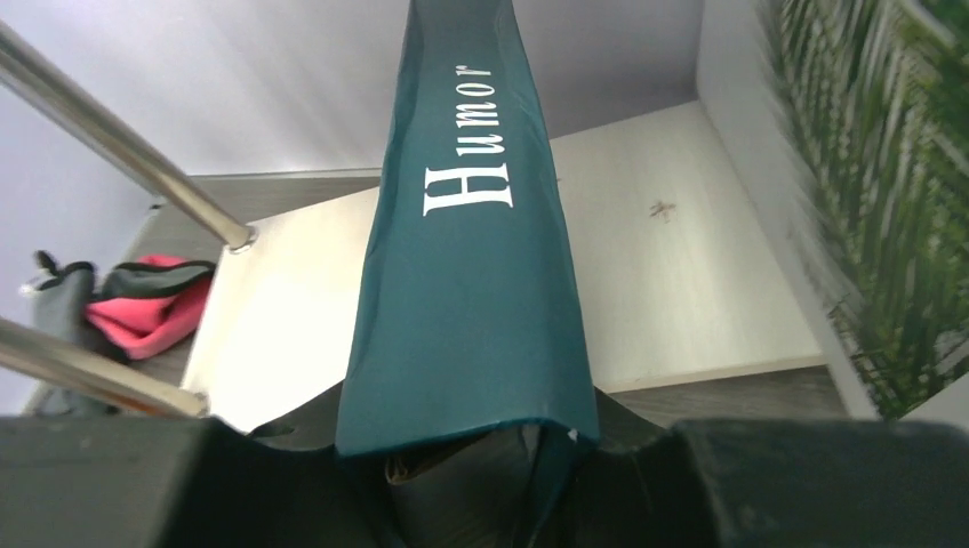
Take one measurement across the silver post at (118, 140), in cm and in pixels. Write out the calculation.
True span ≈ 2.7 cm
Endpoints: (105, 157), (129, 128)
Apparent span = √((129 - 105)² + (157 - 128)²) = 38 px
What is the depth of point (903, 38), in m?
0.142
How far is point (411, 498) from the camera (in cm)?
7.7
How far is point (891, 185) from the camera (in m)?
0.160
